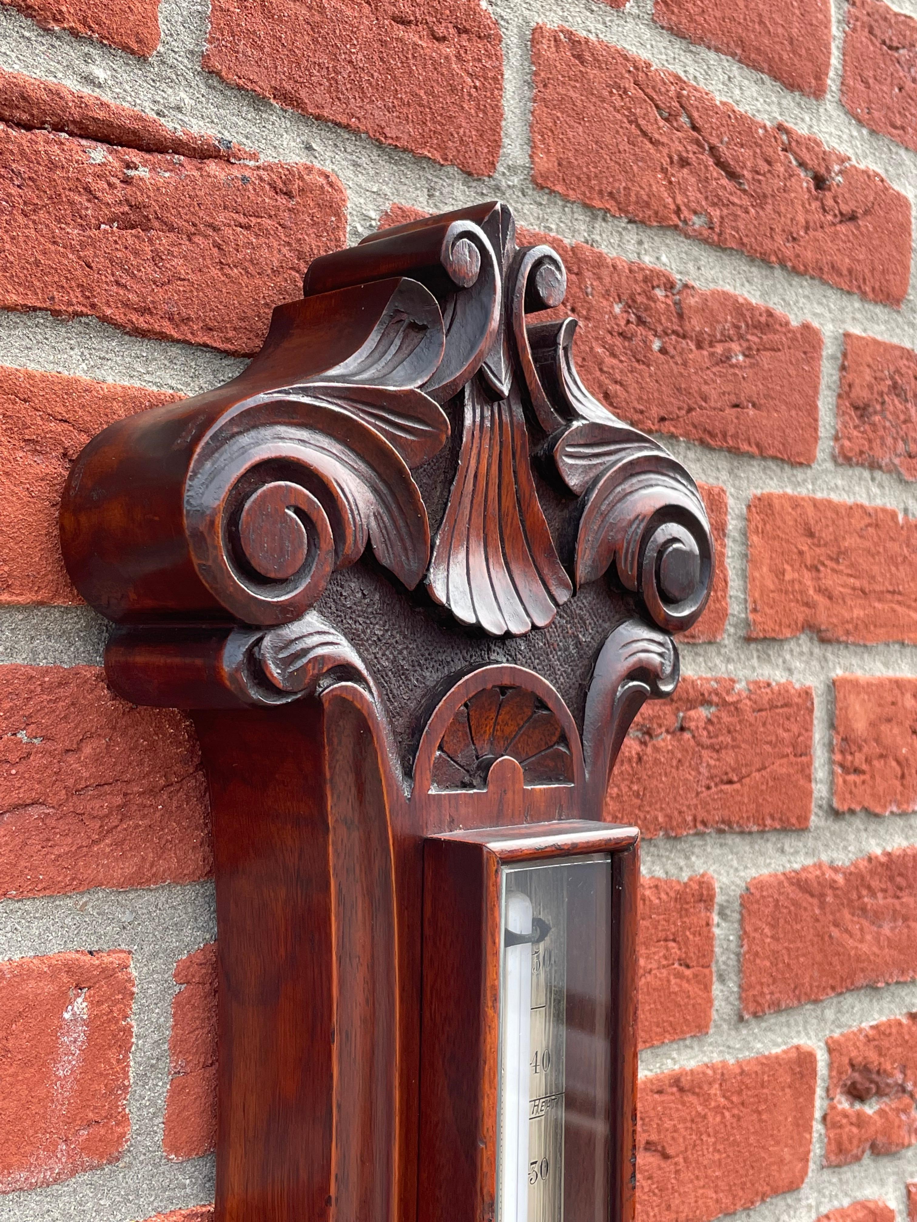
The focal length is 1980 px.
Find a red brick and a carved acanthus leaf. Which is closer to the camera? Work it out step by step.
Red brick: at (687, 358), depth ≈ 68.3 cm
Carved acanthus leaf: at (626, 495), depth ≈ 57.4 cm
Compare the depths: 57.4 < 68.3
Answer: carved acanthus leaf
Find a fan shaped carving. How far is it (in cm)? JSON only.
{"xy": [502, 738], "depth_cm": 54.5}
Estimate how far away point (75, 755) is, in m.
0.527
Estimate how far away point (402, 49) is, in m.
0.597
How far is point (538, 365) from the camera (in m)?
0.564
